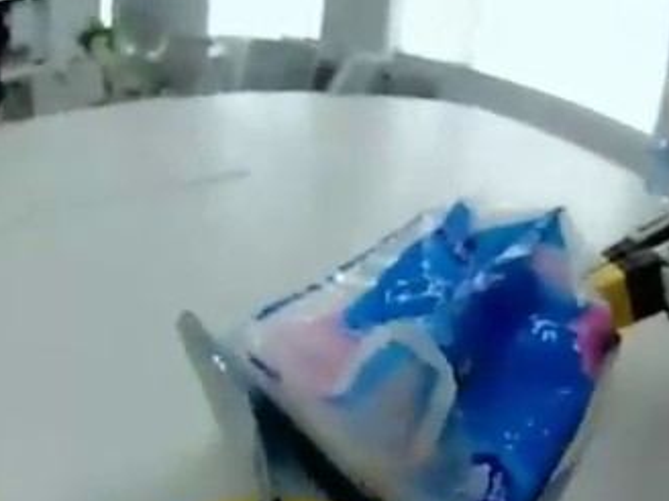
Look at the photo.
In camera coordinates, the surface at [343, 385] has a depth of 0.109 m.
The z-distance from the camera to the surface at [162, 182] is 0.424 m.
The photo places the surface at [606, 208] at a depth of 0.691 m.
